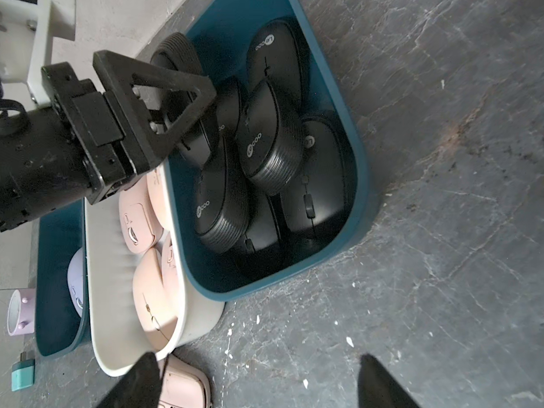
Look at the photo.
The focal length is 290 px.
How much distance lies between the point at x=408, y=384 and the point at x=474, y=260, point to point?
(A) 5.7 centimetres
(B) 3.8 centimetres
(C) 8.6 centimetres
(C) 8.6 centimetres
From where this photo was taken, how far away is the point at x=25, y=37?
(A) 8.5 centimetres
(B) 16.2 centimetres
(B) 16.2 centimetres
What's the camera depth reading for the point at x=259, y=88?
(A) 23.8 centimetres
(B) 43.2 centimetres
(A) 23.8 centimetres
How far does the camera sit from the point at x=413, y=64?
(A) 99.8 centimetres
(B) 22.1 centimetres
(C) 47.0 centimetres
(B) 22.1 centimetres
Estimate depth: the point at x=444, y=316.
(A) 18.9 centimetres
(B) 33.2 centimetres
(A) 18.9 centimetres
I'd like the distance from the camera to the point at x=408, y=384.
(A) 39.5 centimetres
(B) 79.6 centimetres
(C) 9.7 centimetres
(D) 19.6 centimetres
(D) 19.6 centimetres
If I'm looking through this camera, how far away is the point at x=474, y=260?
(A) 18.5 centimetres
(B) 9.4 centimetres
(A) 18.5 centimetres
